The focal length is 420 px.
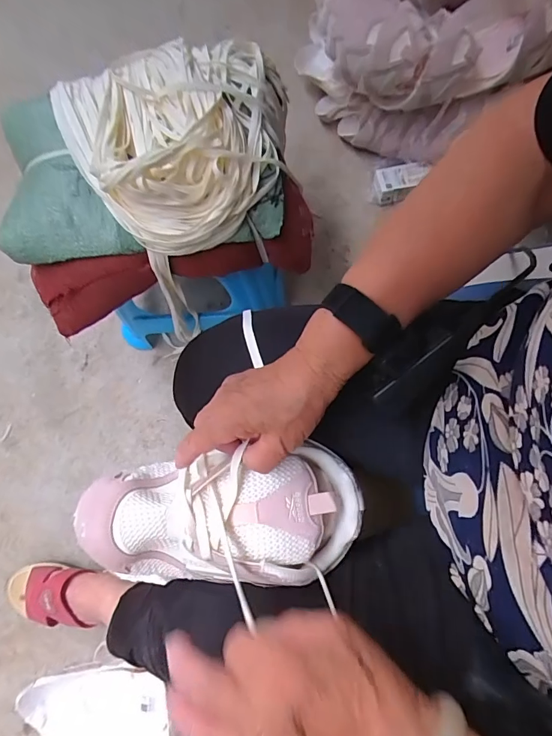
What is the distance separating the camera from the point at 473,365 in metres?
0.322

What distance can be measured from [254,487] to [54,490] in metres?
0.562

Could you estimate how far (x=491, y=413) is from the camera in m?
0.286

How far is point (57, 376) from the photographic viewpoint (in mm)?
791

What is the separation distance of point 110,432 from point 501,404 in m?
0.654

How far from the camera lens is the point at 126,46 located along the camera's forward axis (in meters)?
1.131

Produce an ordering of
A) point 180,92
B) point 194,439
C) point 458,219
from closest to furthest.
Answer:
point 458,219, point 194,439, point 180,92

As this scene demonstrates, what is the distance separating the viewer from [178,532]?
32.5cm

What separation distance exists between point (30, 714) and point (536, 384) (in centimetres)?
68.2

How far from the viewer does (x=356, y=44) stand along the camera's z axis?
0.751 metres

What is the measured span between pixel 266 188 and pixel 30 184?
0.908 ft

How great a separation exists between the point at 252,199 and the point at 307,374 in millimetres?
304

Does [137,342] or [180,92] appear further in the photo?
[137,342]

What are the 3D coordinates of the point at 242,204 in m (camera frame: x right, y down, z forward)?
(-0.039, -0.190, 0.487)

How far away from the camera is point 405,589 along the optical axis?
0.324m

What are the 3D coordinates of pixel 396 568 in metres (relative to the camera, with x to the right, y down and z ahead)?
(0.097, 0.161, 0.337)

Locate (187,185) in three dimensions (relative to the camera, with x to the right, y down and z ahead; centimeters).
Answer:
(-10.1, -20.9, 47.9)

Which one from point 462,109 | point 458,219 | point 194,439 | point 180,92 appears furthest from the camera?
point 462,109

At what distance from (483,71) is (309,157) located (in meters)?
0.344

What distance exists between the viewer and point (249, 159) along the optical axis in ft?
1.584

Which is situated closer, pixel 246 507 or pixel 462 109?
pixel 246 507

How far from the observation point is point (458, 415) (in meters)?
0.311

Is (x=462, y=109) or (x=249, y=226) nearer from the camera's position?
(x=249, y=226)
